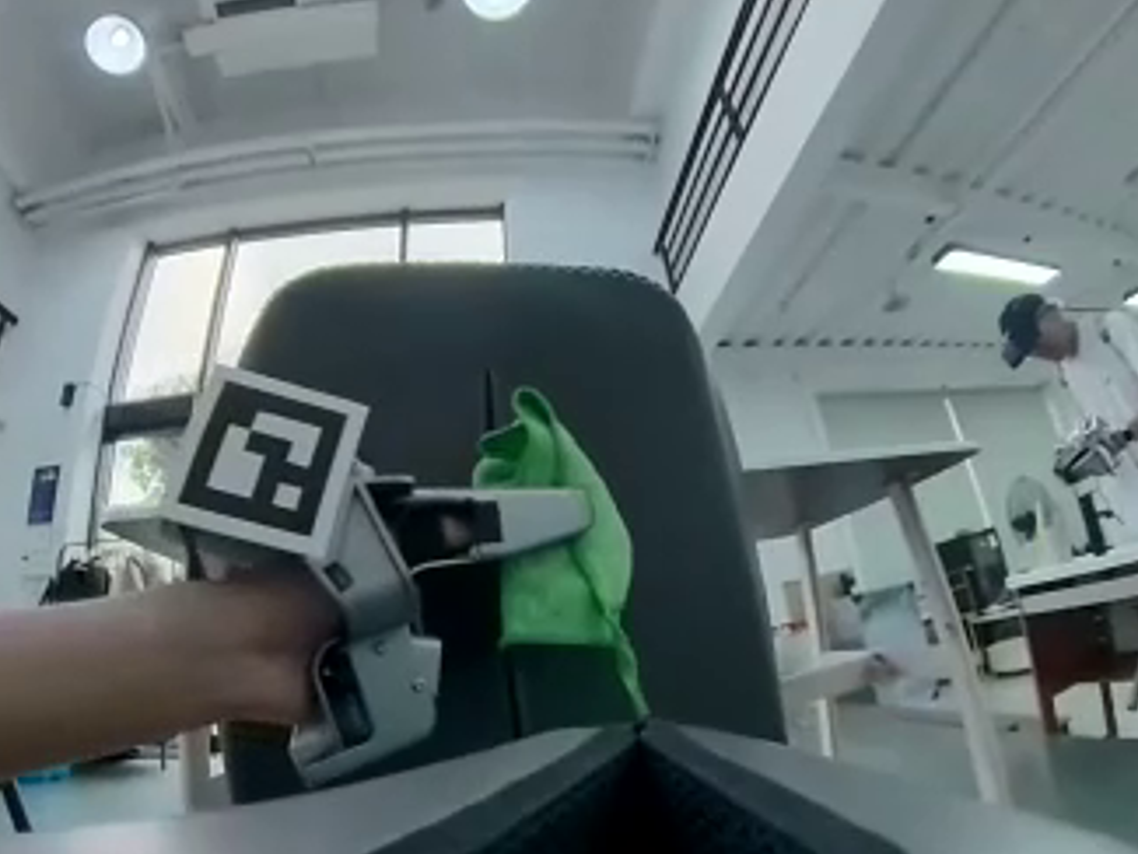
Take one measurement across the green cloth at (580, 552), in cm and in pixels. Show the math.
Physical size ≈ 7.0 cm
Endpoints: (503, 566), (627, 545)
Size in pixels = sqrt((627 - 503)^2 + (566 - 545)^2) = 126 px
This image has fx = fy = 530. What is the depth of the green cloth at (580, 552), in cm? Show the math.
Depth = focal length * physical size / size in pixels = 530 * 7.0 / 126 = 29.4 cm
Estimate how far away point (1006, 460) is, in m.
4.768
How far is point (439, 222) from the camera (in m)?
4.629
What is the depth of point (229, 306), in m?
3.919
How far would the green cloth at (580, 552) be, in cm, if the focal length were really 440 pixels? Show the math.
Depth = focal length * physical size / size in pixels = 440 * 7.0 / 126 = 24.4 cm
